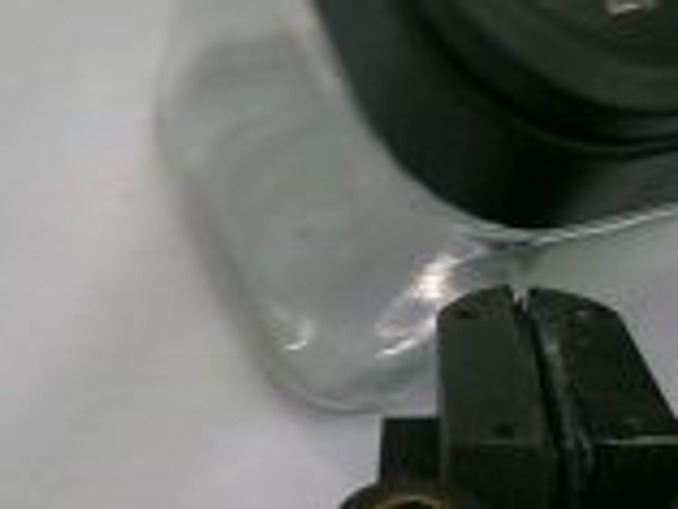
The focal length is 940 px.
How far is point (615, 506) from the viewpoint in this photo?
7.4 centimetres

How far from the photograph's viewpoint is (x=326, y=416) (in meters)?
0.15

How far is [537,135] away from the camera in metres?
0.08

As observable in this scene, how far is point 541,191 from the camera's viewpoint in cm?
8.1

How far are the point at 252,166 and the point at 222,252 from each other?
0.02m

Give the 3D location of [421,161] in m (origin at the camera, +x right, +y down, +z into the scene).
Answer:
(0.007, -0.008, 0.084)

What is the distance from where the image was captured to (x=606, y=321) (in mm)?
96

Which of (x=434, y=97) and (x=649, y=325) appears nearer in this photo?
(x=434, y=97)

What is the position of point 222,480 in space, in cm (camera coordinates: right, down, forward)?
(-1.7, 3.4, 14.0)

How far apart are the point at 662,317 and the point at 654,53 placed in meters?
0.11

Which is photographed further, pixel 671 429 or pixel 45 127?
pixel 45 127

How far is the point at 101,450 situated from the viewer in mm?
138

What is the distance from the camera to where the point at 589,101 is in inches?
3.03

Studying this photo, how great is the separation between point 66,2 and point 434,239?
7.6cm

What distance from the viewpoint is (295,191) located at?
16.6 centimetres

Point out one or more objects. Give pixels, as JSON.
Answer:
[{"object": "clear wall", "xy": [308, 248]}]

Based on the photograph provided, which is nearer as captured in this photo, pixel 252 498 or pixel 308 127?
pixel 252 498

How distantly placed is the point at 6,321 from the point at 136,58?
5.3 cm
